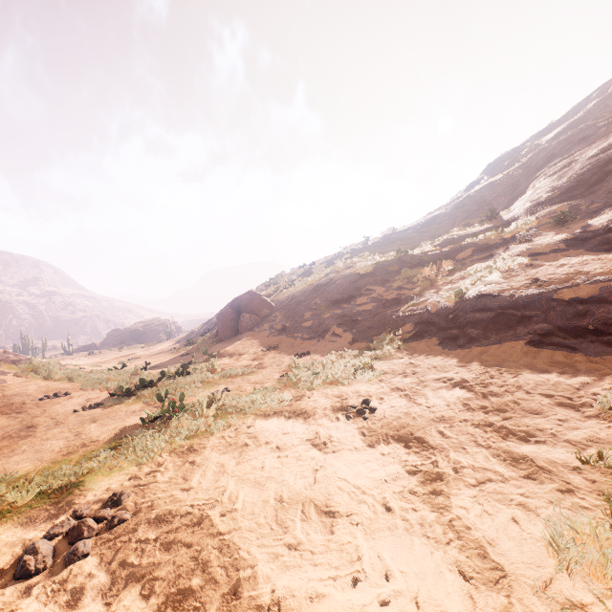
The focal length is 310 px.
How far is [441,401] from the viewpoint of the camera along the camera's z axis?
434cm

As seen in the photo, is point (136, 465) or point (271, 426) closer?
point (136, 465)

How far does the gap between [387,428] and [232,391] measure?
14.0 ft

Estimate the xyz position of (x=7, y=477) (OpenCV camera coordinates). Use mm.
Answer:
(-3487, 2003, 3570)

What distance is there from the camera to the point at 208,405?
5734 mm

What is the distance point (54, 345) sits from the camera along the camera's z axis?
69250 mm

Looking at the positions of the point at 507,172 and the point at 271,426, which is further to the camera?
the point at 507,172

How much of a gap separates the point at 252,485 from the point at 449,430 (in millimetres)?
2197

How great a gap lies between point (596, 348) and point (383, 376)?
326 centimetres

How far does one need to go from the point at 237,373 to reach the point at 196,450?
500 centimetres

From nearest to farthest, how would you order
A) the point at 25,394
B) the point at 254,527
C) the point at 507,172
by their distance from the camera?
the point at 254,527 → the point at 25,394 → the point at 507,172

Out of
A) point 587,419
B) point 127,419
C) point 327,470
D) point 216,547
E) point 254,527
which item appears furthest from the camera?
point 127,419

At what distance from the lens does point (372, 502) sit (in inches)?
93.7

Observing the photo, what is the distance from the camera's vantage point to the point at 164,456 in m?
3.78

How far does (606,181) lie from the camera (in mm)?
10625

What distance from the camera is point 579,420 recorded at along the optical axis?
324cm

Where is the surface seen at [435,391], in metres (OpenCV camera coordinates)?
(1.99, 1.31, 4.69)

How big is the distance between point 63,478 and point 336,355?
6474 mm

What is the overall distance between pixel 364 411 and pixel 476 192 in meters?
25.9

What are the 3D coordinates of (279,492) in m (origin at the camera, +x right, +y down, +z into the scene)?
(-0.23, 1.61, 2.63)

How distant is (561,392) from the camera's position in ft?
12.6

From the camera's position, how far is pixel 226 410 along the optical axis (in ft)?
17.0

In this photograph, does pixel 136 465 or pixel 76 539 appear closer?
pixel 76 539
